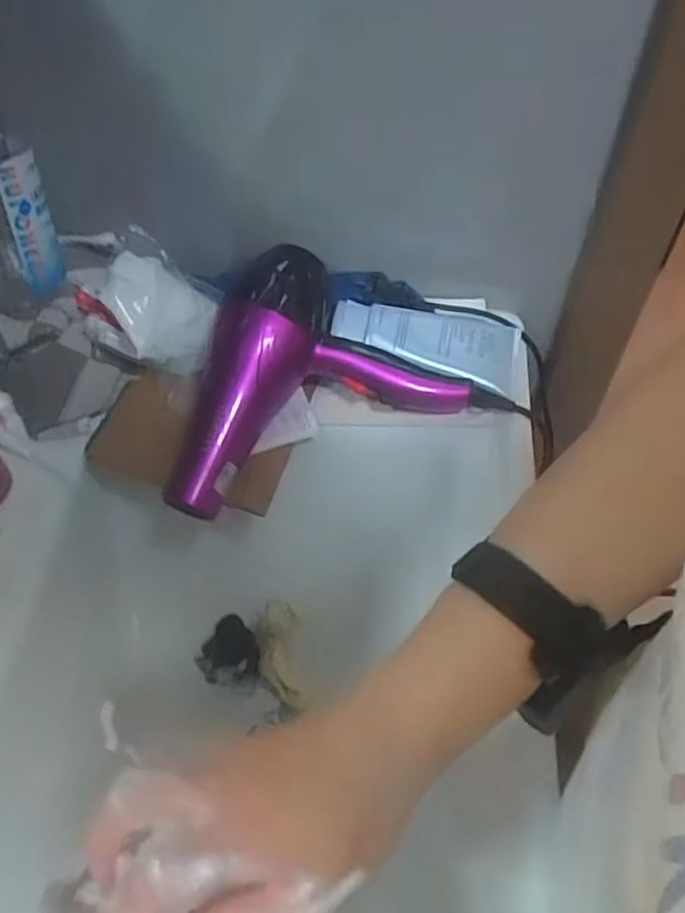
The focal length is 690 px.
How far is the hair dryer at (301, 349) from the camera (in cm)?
57.9
